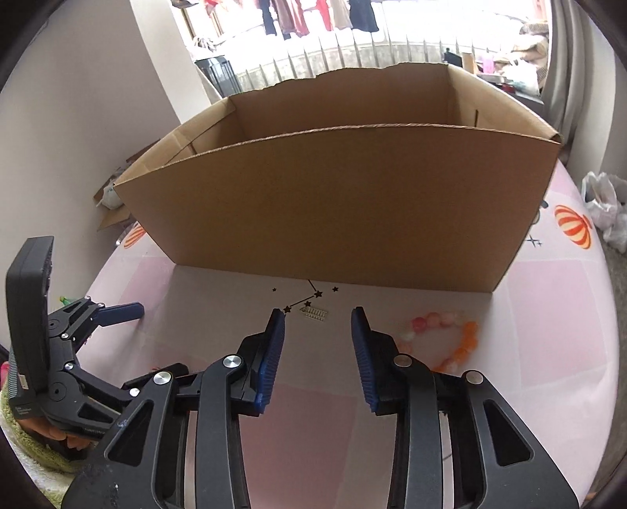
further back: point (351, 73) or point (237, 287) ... Point (351, 73).
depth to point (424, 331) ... 13 centimetres.
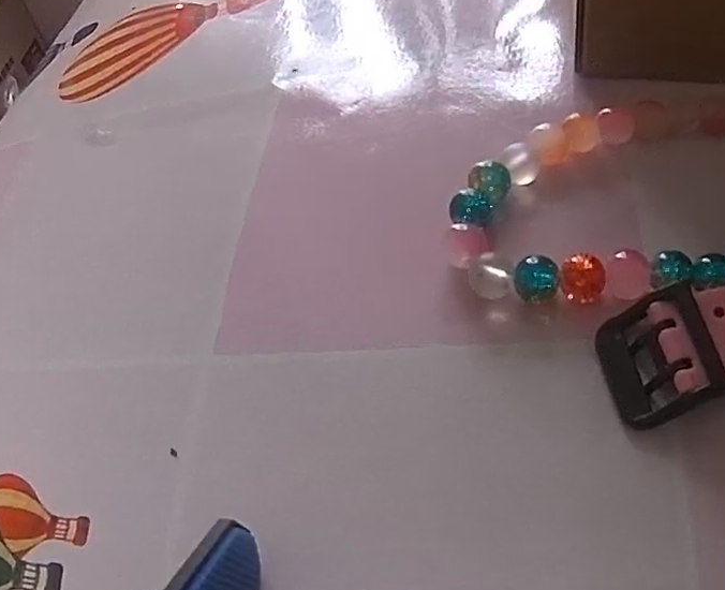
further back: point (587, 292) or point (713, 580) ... Point (587, 292).
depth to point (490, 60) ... 20 centimetres.
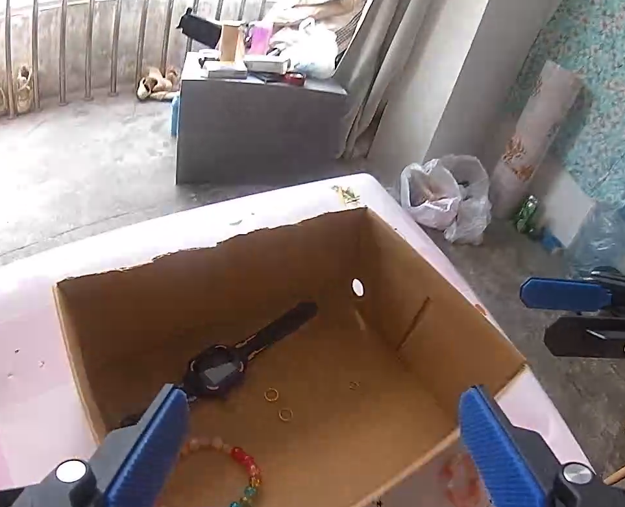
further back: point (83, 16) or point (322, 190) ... Point (83, 16).
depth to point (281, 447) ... 32 centimetres.
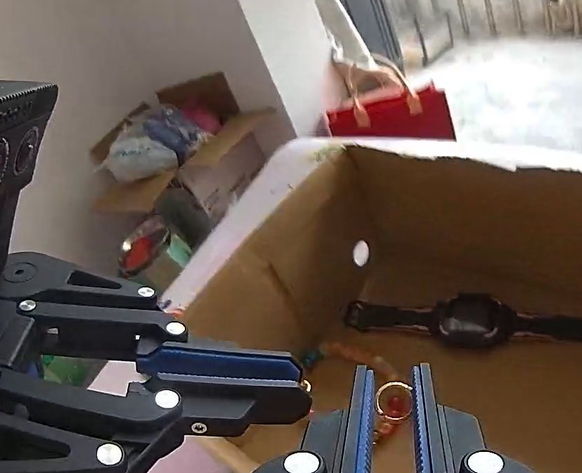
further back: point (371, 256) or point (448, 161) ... Point (371, 256).
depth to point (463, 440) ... 8 centimetres.
